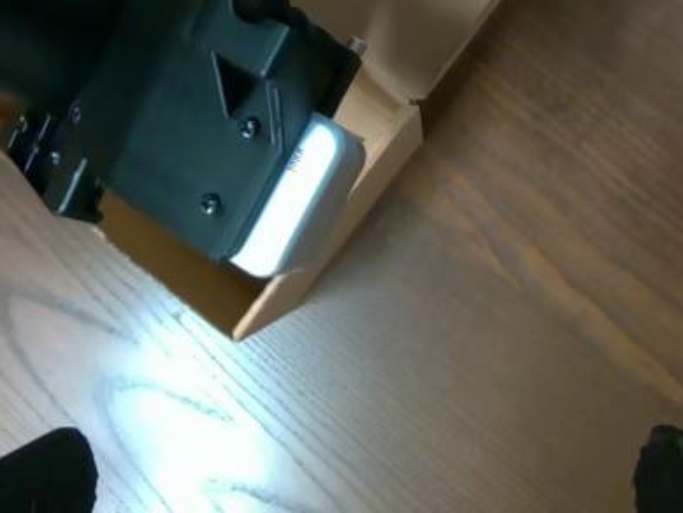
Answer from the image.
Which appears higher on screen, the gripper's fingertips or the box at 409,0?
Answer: The box at 409,0
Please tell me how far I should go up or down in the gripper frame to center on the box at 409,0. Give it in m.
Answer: 0.073 up
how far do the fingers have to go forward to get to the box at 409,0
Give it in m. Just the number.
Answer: 0.187
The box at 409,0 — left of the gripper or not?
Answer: No
